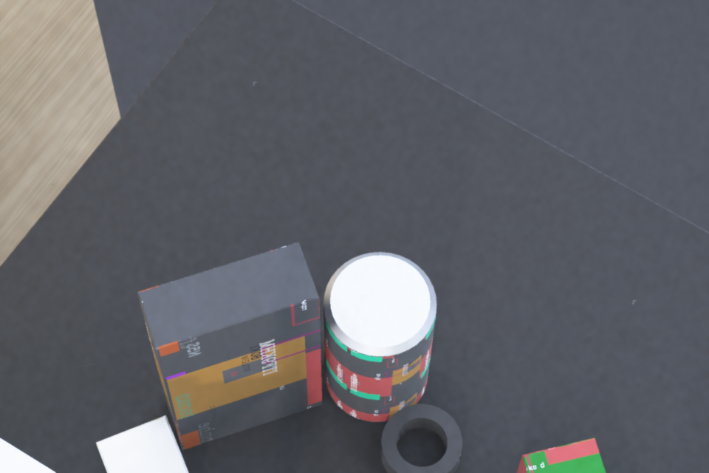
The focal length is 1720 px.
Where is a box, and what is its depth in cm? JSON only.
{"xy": [236, 344], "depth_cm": 96.4}
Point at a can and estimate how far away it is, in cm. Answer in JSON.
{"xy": [378, 335], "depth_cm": 99.0}
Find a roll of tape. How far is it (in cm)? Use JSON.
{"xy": [425, 420], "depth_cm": 108.2}
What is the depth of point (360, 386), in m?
1.040
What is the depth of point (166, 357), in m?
0.946
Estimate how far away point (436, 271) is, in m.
1.142
